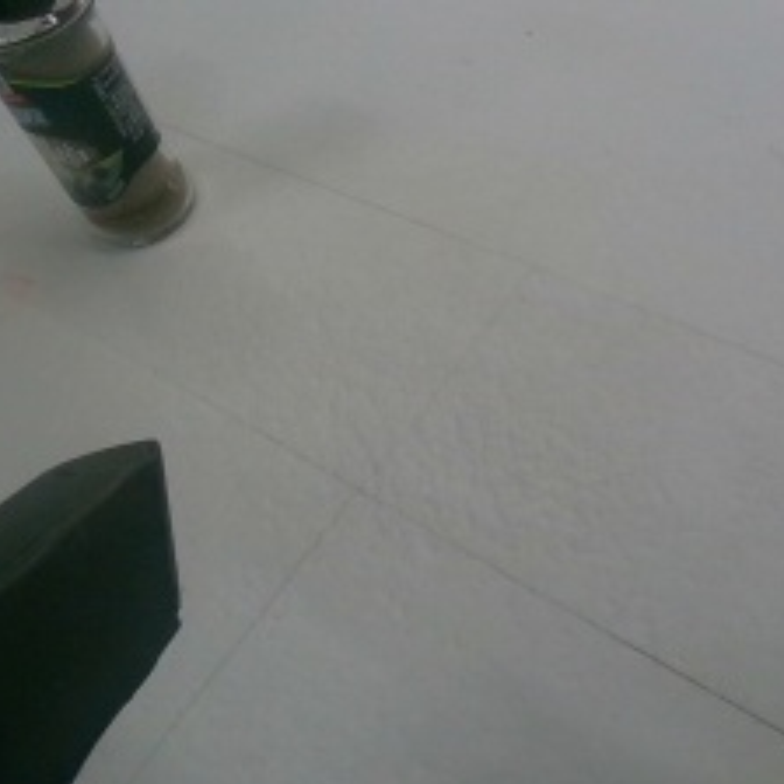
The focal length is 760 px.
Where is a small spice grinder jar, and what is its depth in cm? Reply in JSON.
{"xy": [40, 43], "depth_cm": 20.6}
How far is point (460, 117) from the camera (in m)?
0.291
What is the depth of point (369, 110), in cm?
30.0
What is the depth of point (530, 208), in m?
0.260
